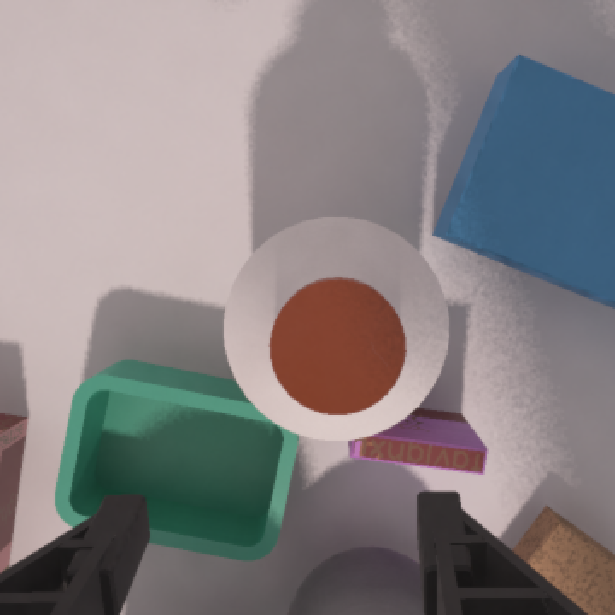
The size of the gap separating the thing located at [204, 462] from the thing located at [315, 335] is 0.6 centimetres.
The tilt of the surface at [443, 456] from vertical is 90 deg.
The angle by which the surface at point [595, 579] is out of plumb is 90 deg.
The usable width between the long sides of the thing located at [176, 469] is 4.2 centimetres.
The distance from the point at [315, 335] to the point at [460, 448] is 9.1 centimetres.
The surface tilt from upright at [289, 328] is 90 deg.
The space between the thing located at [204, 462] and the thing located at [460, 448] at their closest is 1.6 centimetres.
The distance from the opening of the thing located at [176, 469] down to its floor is 3.1 centimetres.
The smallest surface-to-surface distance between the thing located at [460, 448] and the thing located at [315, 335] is 0.5 centimetres.
